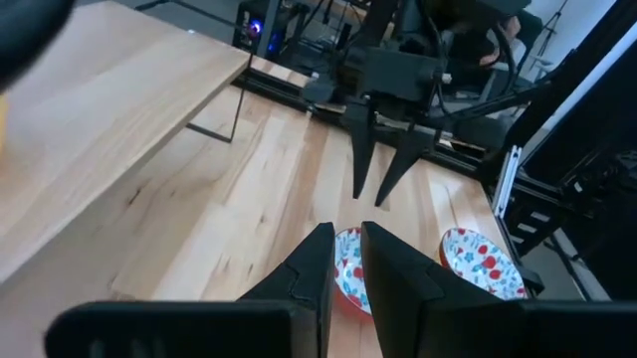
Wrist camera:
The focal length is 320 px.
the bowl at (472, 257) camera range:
47.1 centimeters
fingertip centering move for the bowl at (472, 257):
Right: 21.1 centimeters; down: 20.9 centimeters
